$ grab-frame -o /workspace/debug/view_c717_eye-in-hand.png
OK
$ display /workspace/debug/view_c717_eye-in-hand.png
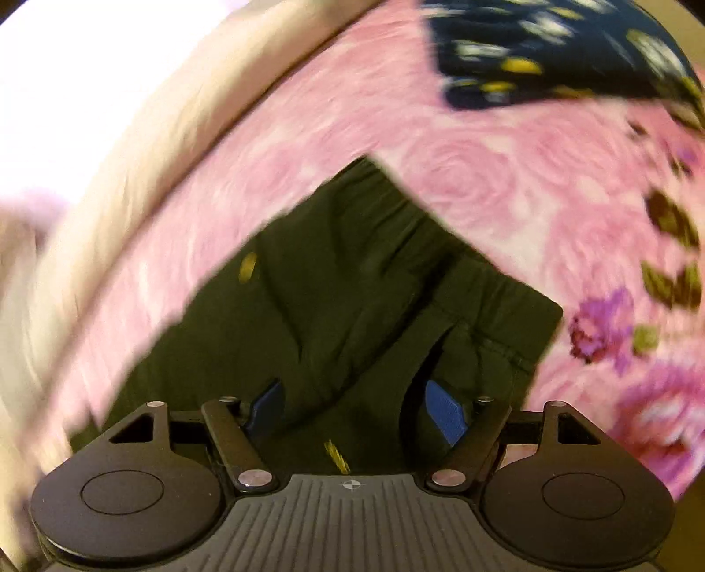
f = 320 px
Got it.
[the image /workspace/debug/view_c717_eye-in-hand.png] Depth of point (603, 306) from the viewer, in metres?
About 0.170 m.
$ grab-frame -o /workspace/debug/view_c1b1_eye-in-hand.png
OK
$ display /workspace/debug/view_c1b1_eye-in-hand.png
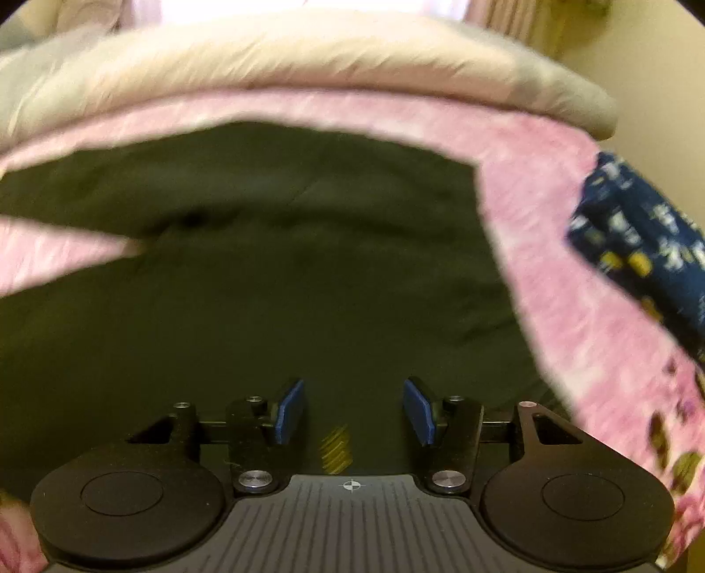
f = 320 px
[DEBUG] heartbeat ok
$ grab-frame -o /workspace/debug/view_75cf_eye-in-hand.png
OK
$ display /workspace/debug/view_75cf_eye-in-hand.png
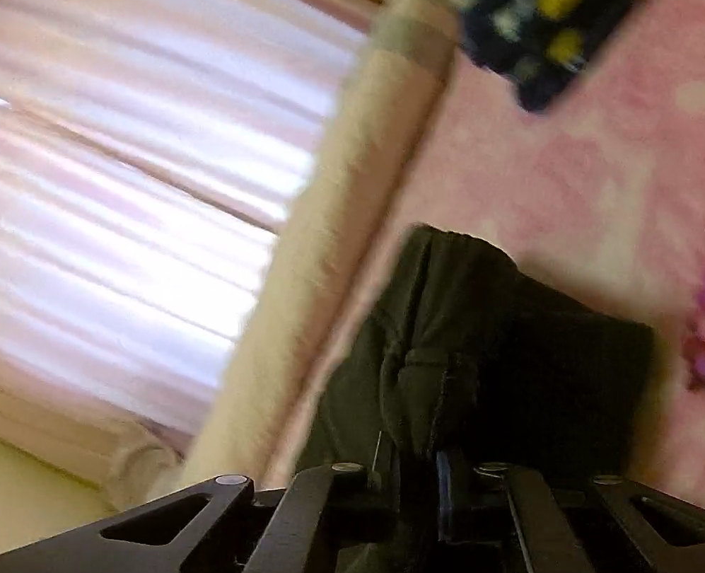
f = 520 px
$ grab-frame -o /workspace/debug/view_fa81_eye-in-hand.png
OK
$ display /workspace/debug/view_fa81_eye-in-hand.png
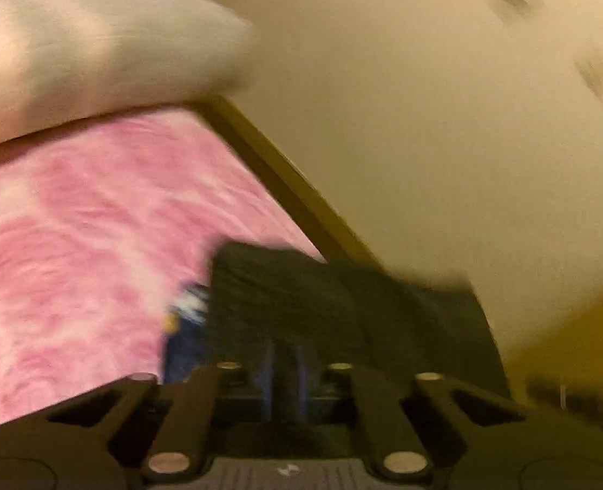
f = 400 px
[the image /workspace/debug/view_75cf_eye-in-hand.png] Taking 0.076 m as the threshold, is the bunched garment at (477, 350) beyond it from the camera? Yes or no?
Yes.
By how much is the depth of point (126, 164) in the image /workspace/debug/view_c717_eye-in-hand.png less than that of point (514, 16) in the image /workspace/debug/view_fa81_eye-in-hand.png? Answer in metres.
0.399 m.
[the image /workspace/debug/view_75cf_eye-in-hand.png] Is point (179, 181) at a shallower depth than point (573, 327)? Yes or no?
No.
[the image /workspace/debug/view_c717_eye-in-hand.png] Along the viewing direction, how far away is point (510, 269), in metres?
About 0.211 m.
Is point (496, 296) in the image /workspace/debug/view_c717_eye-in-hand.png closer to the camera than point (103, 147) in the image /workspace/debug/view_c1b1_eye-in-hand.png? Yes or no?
Yes.
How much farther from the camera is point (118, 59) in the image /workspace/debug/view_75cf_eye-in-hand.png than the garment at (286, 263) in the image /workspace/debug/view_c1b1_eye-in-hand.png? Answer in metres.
1.553 m.
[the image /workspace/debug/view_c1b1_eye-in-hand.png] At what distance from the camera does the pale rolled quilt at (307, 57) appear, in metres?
About 0.444 m.
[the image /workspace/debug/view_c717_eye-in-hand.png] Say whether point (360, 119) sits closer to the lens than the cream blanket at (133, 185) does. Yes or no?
Yes.
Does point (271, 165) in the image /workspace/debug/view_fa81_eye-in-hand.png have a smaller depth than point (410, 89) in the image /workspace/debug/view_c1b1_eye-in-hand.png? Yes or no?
No.
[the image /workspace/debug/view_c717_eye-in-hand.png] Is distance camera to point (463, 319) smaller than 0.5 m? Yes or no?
Yes.
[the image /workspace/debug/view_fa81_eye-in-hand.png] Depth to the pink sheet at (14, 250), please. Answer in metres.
About 0.294 m.
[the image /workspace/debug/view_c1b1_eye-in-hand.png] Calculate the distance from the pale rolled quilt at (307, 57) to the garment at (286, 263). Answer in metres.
About 0.450 m.
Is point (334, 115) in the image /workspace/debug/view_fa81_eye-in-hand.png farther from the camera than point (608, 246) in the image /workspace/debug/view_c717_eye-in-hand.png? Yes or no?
Yes.
